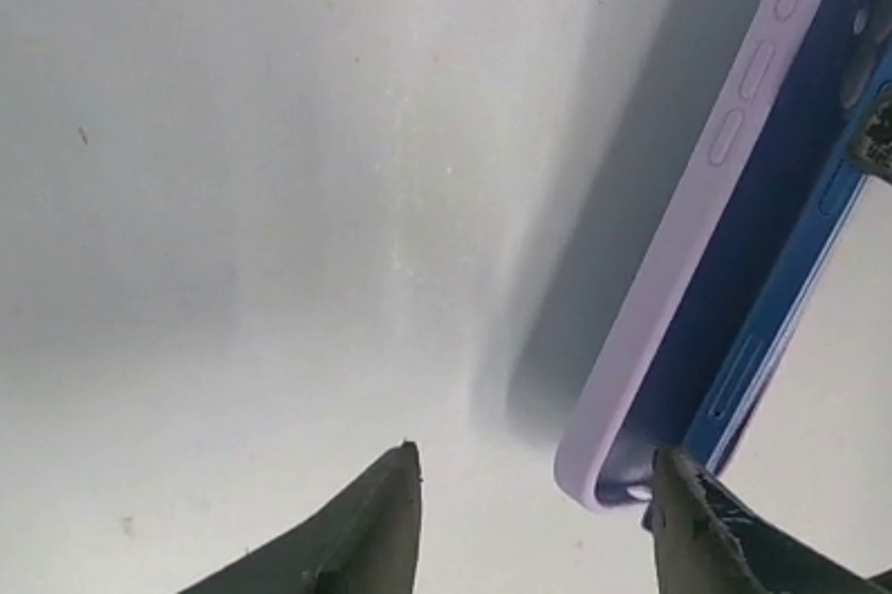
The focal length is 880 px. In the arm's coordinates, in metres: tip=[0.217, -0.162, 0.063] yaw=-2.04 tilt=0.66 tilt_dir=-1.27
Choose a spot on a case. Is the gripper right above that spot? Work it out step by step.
Case: pixel (716, 200)
Spot straight below the gripper: (416, 345)
Gap right in the image ≈ 0.061 m
Gap up in the image ≈ 0.030 m
Image right, in the arm's axes = (cos(yaw), sin(yaw)) = (cos(-2.04), sin(-2.04)) = (-0.452, -0.892)
Image up, in the arm's axes = (-sin(yaw), cos(yaw)) = (0.892, -0.452)
Move = gap right * image right + gap up * image up = 0.061 * (-0.452, -0.892) + 0.030 * (0.892, -0.452) = (-0.001, -0.068) m
Target = tip + move = (0.217, -0.162) + (-0.001, -0.068) = (0.216, -0.230) m
Distance to move = sqrt((-0.001)^2 + (-0.068)^2) = 0.068 m
Lined up (within 0.02 m)? 0.068 >= 0.02, so no
